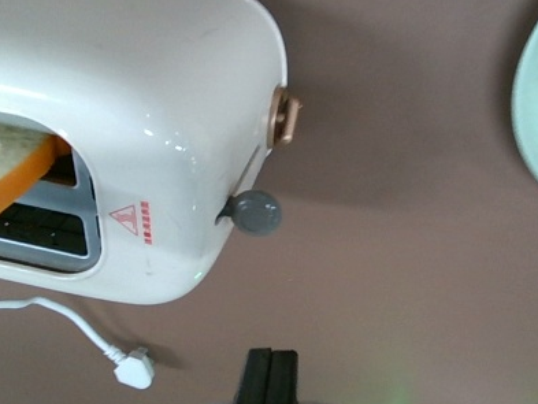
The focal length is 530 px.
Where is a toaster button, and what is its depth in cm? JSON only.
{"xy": [256, 211], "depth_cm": 24.2}
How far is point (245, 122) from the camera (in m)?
0.26
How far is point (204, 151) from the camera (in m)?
0.22
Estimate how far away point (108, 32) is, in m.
0.23
